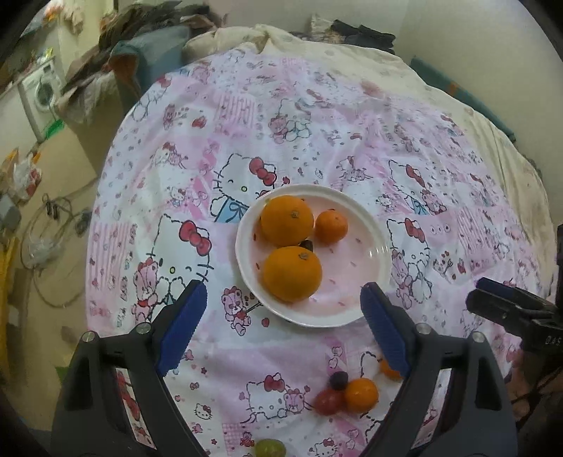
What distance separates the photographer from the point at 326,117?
45.1cm

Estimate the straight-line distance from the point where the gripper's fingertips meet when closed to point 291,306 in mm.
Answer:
105

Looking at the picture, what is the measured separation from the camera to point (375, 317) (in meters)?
0.09

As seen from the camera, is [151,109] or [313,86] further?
[313,86]

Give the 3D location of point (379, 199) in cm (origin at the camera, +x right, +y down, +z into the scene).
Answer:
(16.3, -4.4, 33.7)

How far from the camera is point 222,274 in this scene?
8.86 inches

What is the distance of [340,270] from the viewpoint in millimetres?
271

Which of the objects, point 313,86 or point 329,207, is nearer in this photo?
point 329,207

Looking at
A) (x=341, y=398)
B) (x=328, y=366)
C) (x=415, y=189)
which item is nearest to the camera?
(x=341, y=398)

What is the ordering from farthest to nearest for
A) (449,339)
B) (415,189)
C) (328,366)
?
(415,189), (328,366), (449,339)

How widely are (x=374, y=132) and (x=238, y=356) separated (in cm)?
51.1

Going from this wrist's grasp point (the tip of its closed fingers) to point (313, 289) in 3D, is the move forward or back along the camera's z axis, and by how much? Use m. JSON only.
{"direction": "forward", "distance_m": 0.084}

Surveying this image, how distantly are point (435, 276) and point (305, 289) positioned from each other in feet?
0.75

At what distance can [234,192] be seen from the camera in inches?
11.58

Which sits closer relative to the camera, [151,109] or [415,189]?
[151,109]

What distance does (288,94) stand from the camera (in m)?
0.43

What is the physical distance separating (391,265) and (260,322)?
0.17 meters

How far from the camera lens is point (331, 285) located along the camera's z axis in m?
0.26

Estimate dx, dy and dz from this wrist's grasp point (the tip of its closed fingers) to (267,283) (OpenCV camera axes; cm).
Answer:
(-1.5, 2.4, 8.6)

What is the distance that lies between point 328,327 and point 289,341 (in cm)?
4.4

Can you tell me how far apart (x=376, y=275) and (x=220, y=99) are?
1.433 feet

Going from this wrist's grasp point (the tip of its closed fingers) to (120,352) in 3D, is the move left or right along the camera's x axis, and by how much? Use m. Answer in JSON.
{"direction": "left", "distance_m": 0.058}

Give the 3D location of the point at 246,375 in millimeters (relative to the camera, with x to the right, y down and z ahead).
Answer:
(-36, 148, 175)

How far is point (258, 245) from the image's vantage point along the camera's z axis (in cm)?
26.2

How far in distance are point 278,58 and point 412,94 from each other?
65.6 cm

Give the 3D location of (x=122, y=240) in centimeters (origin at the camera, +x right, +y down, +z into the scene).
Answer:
(-21.3, 1.9, 23.2)

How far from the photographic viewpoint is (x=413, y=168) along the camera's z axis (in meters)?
0.40
